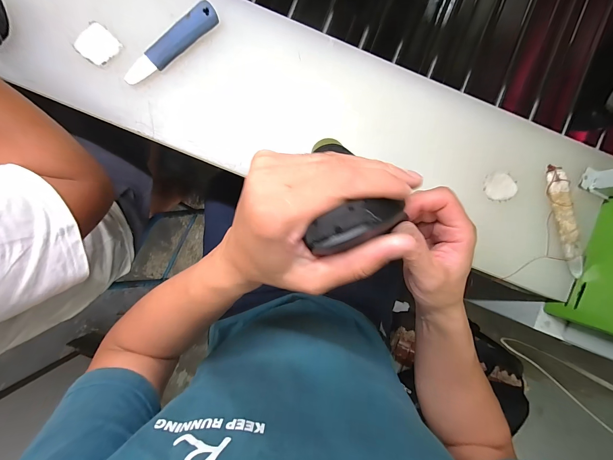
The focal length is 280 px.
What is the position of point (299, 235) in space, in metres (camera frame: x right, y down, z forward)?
(-0.004, 0.003, 0.166)

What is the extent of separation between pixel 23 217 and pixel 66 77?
0.265m

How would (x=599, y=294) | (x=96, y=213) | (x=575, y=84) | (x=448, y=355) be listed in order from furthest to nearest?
(x=575, y=84)
(x=599, y=294)
(x=96, y=213)
(x=448, y=355)

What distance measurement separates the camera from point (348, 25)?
47.8 cm

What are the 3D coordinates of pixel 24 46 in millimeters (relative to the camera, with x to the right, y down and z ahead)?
(-408, -265, 406)

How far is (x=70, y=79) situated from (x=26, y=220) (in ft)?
0.863

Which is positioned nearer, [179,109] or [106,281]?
[179,109]

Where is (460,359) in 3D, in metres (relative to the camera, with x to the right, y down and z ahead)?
(0.170, 0.143, 0.309)

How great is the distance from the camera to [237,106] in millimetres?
419

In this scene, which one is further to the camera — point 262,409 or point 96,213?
point 96,213

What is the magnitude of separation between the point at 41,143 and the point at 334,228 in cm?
34.8

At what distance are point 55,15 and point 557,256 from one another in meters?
0.802

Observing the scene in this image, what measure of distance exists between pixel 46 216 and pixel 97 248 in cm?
25.3

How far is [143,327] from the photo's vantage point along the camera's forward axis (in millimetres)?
308

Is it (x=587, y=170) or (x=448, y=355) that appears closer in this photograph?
(x=448, y=355)

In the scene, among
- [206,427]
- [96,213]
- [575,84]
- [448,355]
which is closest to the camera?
[206,427]

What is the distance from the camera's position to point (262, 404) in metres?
0.262

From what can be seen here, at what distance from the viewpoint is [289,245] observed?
173 mm

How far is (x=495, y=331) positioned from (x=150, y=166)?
1402 millimetres

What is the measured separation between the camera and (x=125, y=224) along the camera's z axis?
1.825 ft

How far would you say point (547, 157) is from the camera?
422mm

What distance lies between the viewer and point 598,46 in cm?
48.4

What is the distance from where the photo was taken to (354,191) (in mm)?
157
